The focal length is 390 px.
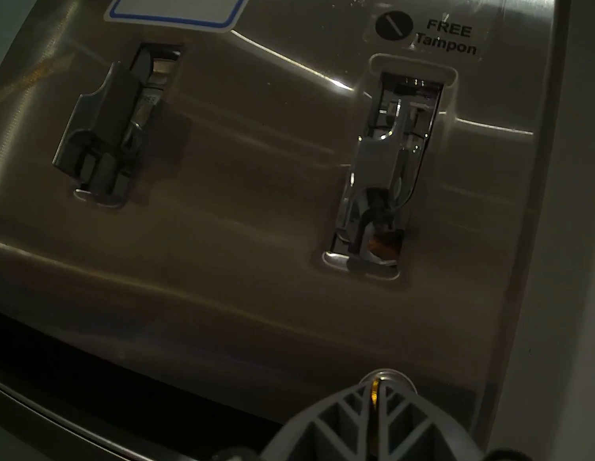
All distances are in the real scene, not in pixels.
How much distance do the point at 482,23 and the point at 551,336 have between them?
0.15m

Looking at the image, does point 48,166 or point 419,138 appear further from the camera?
point 48,166

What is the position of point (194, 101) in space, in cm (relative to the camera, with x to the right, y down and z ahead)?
(-4.7, -5.8, 18.3)

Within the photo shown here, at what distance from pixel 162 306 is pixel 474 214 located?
0.430 feet

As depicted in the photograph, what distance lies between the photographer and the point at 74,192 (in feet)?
0.62

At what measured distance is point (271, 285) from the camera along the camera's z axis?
153 mm

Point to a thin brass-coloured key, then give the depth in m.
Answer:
(374, 394), 0.106 m

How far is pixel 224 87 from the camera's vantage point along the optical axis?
0.592 feet

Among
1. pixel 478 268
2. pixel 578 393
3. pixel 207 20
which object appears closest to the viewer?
pixel 478 268

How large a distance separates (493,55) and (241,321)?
15.1 centimetres

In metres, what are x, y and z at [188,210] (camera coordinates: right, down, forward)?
(-0.046, -0.009, 0.171)

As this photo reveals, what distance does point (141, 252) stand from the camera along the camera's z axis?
172 millimetres

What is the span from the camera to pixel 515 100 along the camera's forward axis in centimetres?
14.5

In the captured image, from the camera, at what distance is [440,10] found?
16.3 centimetres

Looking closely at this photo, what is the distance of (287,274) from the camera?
0.500ft

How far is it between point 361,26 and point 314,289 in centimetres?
11.7

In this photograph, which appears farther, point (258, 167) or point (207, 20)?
point (207, 20)

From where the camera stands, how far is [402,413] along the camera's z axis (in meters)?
0.09
